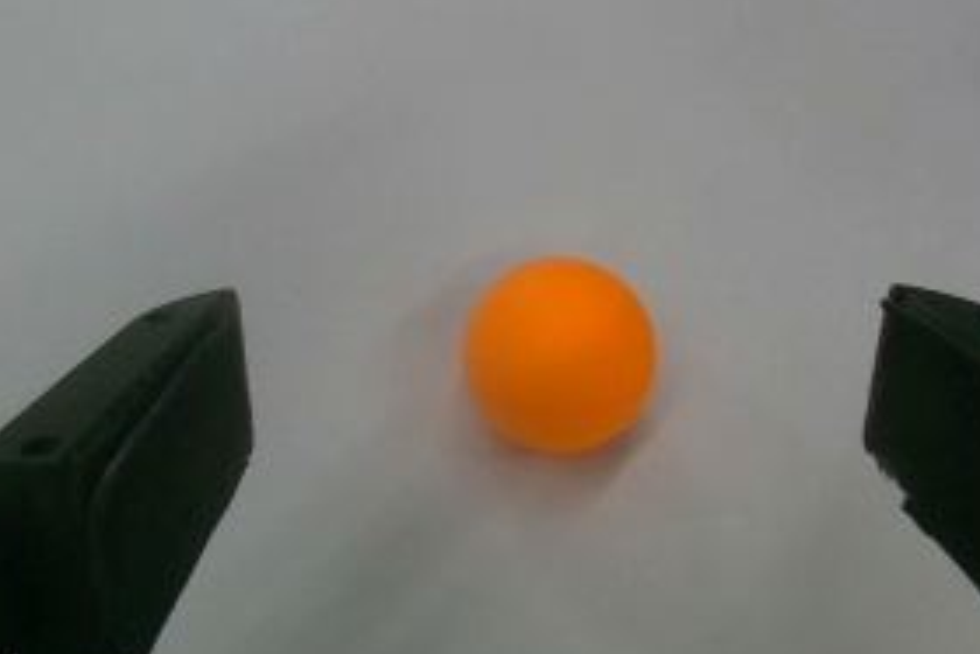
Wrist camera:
Q: need width of the orange ball
a: 2.5 cm
b: 3.8 cm
A: b
Q: Depth of the orange ball from the viewer?
a: 14.2 cm
b: 7.4 cm
A: a
